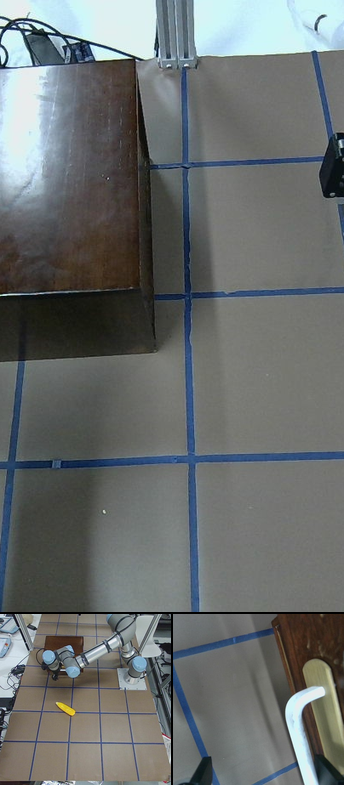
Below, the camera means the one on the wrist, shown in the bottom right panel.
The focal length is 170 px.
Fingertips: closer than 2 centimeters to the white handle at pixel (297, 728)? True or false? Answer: False
